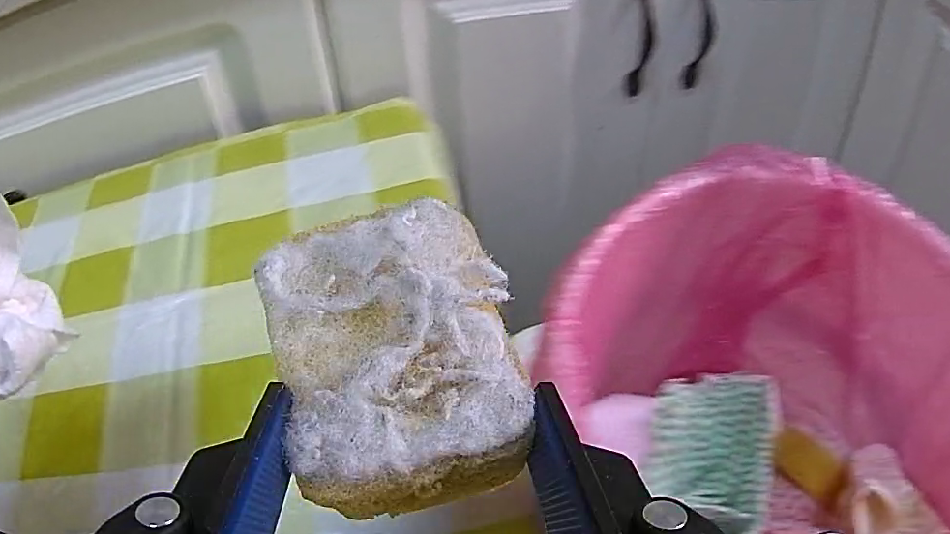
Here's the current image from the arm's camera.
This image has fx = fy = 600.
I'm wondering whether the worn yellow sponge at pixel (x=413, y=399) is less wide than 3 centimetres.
no
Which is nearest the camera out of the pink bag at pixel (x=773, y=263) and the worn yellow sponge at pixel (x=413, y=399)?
worn yellow sponge
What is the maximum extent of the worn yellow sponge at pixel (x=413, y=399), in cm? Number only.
6.2
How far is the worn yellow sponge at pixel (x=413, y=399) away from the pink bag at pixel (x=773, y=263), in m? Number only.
0.260
